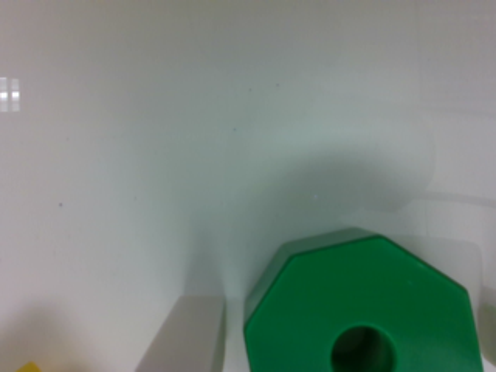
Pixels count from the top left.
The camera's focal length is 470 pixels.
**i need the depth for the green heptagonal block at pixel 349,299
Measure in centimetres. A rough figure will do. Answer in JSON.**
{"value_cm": 12}

